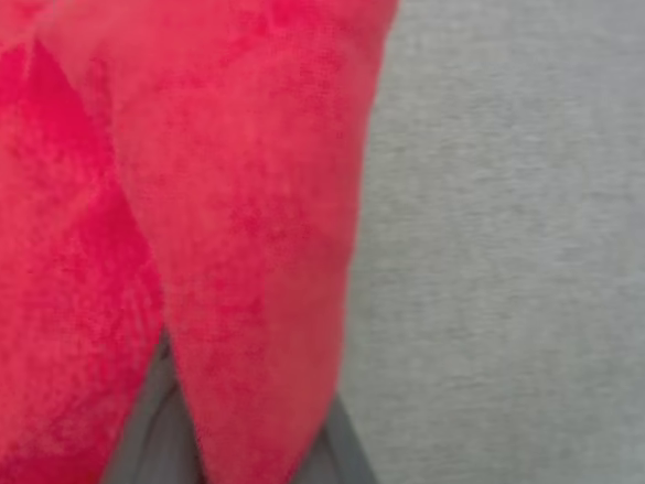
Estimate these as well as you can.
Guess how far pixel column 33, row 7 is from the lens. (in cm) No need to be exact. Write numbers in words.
sixteen centimetres
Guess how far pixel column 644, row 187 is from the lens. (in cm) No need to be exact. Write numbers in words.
twenty centimetres
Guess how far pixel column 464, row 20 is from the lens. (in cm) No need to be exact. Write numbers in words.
twenty centimetres
